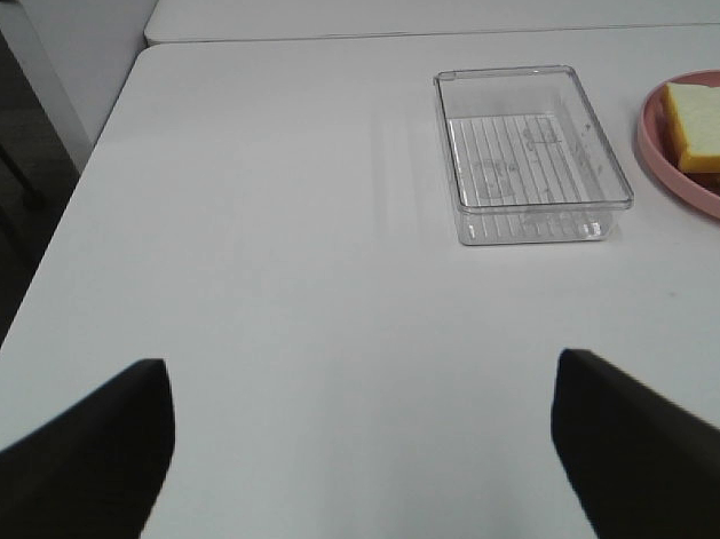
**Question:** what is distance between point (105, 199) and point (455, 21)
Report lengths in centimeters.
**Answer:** 46.3

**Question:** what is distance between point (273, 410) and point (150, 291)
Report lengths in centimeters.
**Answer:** 14.6

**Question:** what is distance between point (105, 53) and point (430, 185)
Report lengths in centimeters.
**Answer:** 37.9

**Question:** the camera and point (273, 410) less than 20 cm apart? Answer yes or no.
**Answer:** No

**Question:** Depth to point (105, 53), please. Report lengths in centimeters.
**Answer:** 59.9

